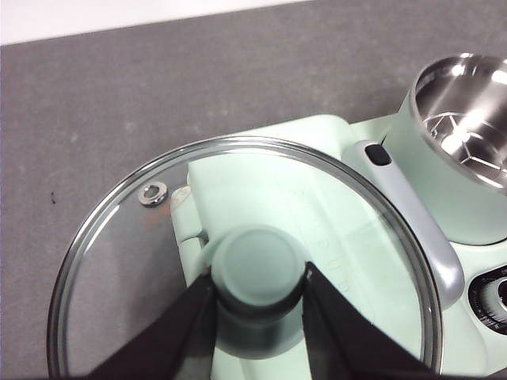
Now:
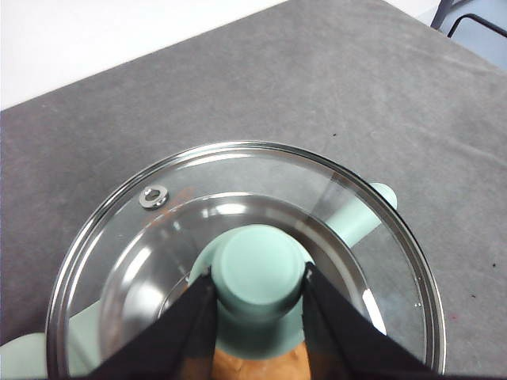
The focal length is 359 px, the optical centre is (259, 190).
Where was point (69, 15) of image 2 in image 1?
out of view
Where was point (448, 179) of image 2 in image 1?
out of view
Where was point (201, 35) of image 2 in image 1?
out of view
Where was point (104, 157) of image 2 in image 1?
[344, 54]
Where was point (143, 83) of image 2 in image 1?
[377, 11]
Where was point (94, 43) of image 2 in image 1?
out of view
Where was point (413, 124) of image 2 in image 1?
out of view
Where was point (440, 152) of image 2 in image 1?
out of view
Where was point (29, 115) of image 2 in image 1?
[293, 14]
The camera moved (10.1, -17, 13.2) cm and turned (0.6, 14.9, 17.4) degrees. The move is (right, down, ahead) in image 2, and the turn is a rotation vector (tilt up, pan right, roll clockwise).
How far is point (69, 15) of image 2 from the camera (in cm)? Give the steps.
Match in image 1: out of view, so can't triangulate
Depth: about 43.1 cm
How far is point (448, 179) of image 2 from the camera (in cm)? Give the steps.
Match in image 1: out of view, so can't triangulate
Depth: about 46.7 cm
